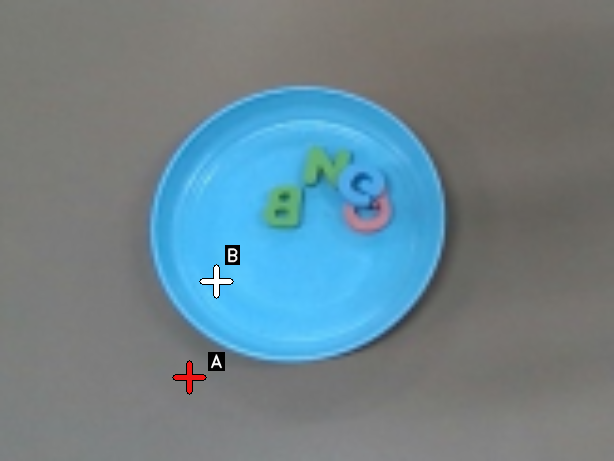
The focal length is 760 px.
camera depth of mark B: 53.1 cm
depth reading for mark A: 51.7 cm
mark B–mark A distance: 6.6 cm
